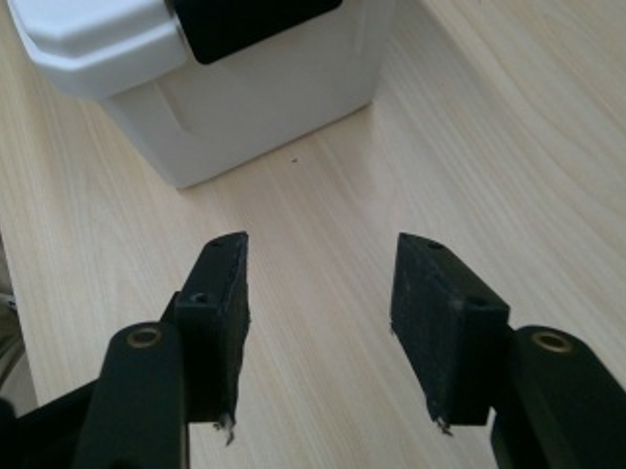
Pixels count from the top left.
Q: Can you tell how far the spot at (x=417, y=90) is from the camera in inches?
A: 12.1 inches
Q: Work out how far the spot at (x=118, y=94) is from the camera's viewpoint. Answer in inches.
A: 7.0 inches
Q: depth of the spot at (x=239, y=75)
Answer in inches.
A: 8.2 inches
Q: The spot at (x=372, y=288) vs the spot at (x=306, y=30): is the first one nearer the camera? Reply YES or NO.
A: NO
